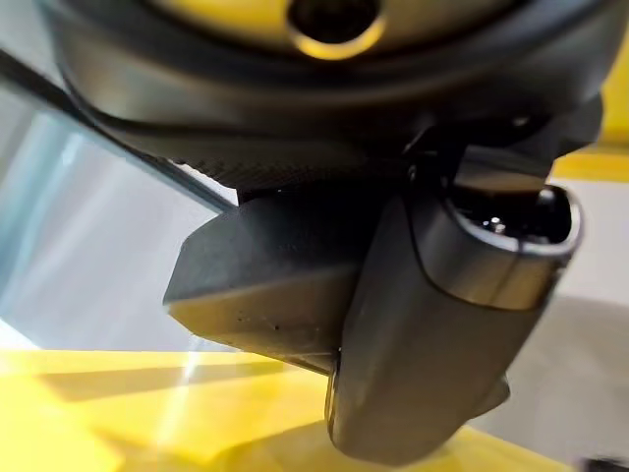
3D dist the surface at (x=189, y=239) to the surface at (x=250, y=185) = 4.2 centimetres.
the surface at (x=378, y=309) → the surface at (x=93, y=442) length = 8.1 centimetres.
the surface at (x=380, y=265) / the surface at (x=447, y=346) distance = 2.2 centimetres.
nearer of the surface at (x=378, y=309) and the surface at (x=189, y=239) = The surface at (x=378, y=309).
range to the surface at (x=250, y=185) = 8.1 centimetres.
measured depth of the surface at (x=380, y=265) = 6.5 centimetres.
the surface at (x=93, y=442) depth from viewpoint = 7.7 centimetres.
